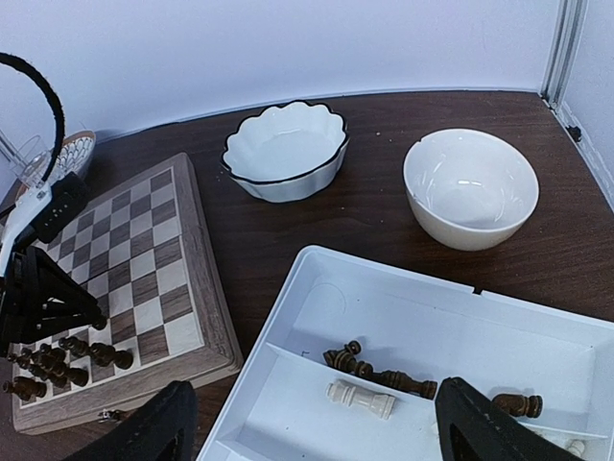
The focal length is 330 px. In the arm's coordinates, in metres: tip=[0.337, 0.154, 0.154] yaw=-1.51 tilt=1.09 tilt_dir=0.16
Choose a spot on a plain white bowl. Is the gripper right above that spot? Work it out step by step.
Plain white bowl: at (472, 187)
Where the gripper would land: (354, 425)
Gap right in the picture ≈ 0.131 m
Gap up in the picture ≈ 0.191 m
Picture right, in the arm's axes = (cos(yaw), sin(yaw)) = (cos(-1.51), sin(-1.51)) = (0.061, -0.998)
Picture up, in the arm's axes = (-sin(yaw), cos(yaw)) = (0.998, 0.061)
Move = gap right × picture right + gap up × picture up = 0.131 × (0.061, -0.998) + 0.191 × (0.998, 0.061) = (0.199, -0.119) m
New position = tip + move = (0.337, 0.154) + (0.199, -0.119) = (0.536, 0.035) m
Length of the move = √(0.199² + (-0.119)²) = 0.232 m
Lined up (within 0.02 m)? 0.232 ≥ 0.02, so no
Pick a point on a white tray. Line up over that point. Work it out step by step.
White tray: at (425, 327)
Where the gripper would land: (354, 425)
Gap right in the picture ≈ 0.059 m
Gap up in the picture ≈ 0.071 m
Picture right, in the arm's axes = (cos(yaw), sin(yaw)) = (cos(-1.51), sin(-1.51)) = (0.061, -0.998)
Picture up, in the arm's axes = (-sin(yaw), cos(yaw)) = (0.998, 0.061)
Move = gap right × picture right + gap up × picture up = 0.059 × (0.061, -0.998) + 0.071 × (0.998, 0.061) = (0.074, -0.055) m
New position = tip + move = (0.337, 0.154) + (0.074, -0.055) = (0.411, 0.099) m
Length of the move = √(0.074² + (-0.055)²) = 0.092 m
Lined up to begin with (within 0.02 m)? 0.092 ≥ 0.02, so no
